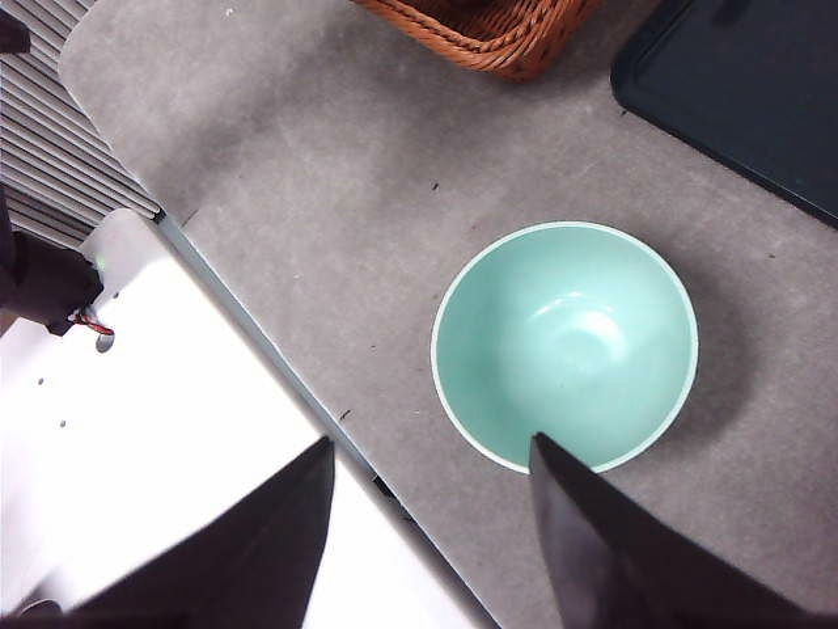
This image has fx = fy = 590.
**How much left-right adjustment before the fingers are lined up with the basket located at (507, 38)? Answer in a sentence.**
Measured left/right from the fingertips, the basket sits 4.1 centimeters to the right.

**How far should the hand move laterally to line up with the pale teal bowl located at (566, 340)? Answer in a sentence.**
With respect to the gripper tips, the lateral displacement of the pale teal bowl is 7.4 centimeters to the right.

**Left or right: which way must the jaws travel to line up with the dark tray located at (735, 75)? Answer in a sentence.**
In the photo, the dark tray is found to the right of the gripper.

**At what distance from the camera does the pale teal bowl appear? Answer in a sentence.**
Seen from the camera, the pale teal bowl lies at a depth of 32.1 centimeters.

**For the gripper to line up with the basket, what vertical move in the tool frame is needed? Answer in a sentence.**
In the wrist camera image, the vertical offset of the basket from the gripper's pointing line is 9.4 centimeters up.

**How far should the end effector advance along its axis to be level with the basket? Answer in a sentence.**
The along-axis distance from the fingertips to the basket works out to 24.7 centimeters.

**What's the remaining forward stroke to the dark tray? Answer in a sentence.**
Moving straight along its axis, the tool tip reaches the level of the dark tray after 24.6 centimeters.

